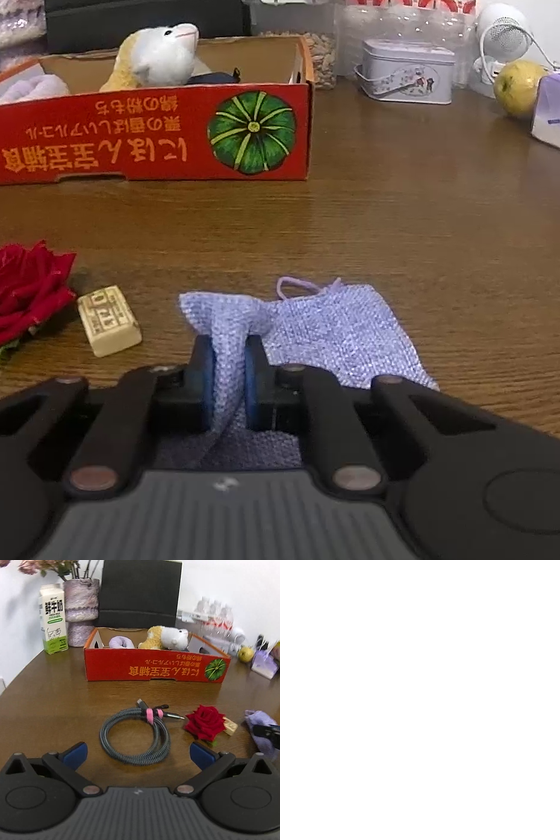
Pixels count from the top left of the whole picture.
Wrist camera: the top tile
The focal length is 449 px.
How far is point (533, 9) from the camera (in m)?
0.471
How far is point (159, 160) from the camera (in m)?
0.311
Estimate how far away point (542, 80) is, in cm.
34.0
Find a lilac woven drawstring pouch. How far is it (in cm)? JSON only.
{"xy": [323, 331], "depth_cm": 16.3}
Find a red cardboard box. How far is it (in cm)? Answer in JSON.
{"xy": [118, 150], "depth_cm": 30.9}
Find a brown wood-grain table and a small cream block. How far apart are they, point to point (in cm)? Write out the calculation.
Brown wood-grain table: pixel (497, 241), depth ≈ 23.5 cm
Small cream block: pixel (109, 319), depth ≈ 18.5 cm
Offset across the image ≈ 21.6 cm
Depth offset = 23.5 − 18.5 = 5.0 cm
Straight-line distance = √(offset across the image² + depth offset²) = √(21.6² + 5.0²) = 22.2 cm
